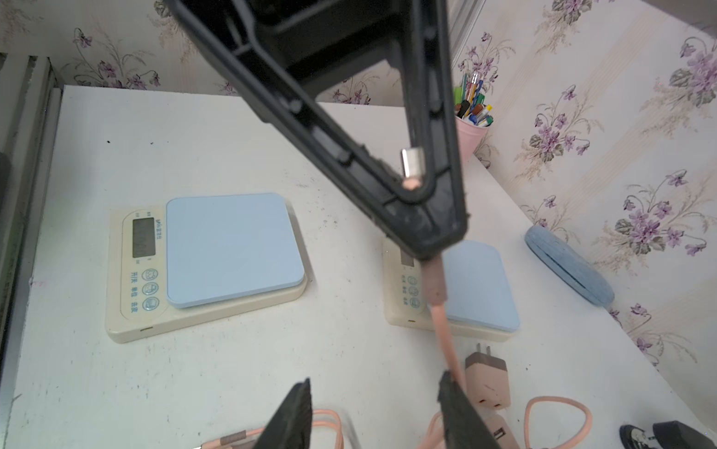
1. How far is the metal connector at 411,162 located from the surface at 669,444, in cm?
46.1 cm
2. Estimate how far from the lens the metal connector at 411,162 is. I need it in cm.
8.5 cm
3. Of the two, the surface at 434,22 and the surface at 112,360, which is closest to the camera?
The surface at 434,22
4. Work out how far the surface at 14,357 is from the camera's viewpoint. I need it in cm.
25.7 cm
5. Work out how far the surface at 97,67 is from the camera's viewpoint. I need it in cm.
50.7 cm
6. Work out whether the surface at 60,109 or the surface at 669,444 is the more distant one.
The surface at 60,109
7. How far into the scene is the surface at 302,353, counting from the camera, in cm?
31.6 cm
